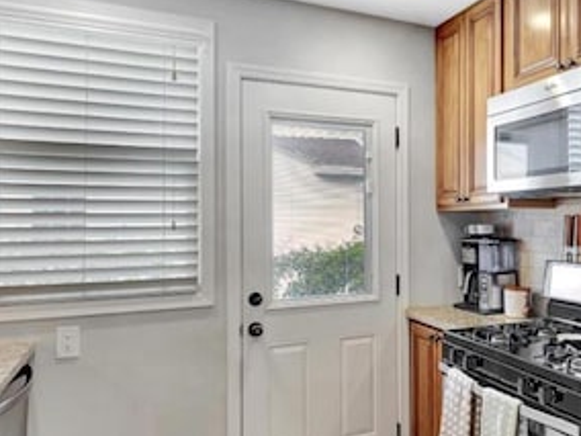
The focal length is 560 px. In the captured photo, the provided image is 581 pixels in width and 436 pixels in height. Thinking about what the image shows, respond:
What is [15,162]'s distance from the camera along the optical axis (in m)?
2.52

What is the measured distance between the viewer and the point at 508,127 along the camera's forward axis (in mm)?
2398

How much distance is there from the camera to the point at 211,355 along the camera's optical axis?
2719mm

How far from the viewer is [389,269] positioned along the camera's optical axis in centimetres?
301

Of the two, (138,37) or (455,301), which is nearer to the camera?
(138,37)

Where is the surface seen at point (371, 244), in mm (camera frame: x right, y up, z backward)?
(453, -144, -3002)

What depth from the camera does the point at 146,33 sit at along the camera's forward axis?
8.72 feet

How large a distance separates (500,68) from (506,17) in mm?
230

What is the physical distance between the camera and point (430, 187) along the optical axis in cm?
310

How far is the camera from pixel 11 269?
2.49 metres

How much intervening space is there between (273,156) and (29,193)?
1.04m

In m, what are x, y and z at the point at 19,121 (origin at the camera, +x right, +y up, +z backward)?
(-1.06, 0.39, -2.53)

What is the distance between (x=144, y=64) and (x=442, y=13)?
4.99 feet

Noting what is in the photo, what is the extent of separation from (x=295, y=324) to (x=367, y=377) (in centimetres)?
50

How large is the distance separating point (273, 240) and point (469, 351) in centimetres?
112

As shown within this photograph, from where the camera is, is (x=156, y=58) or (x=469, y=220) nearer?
(x=156, y=58)

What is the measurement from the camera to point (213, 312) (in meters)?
2.73

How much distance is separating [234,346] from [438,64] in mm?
1878

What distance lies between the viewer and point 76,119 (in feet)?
8.49

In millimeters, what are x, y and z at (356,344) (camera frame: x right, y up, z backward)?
(369, -672, -2948)
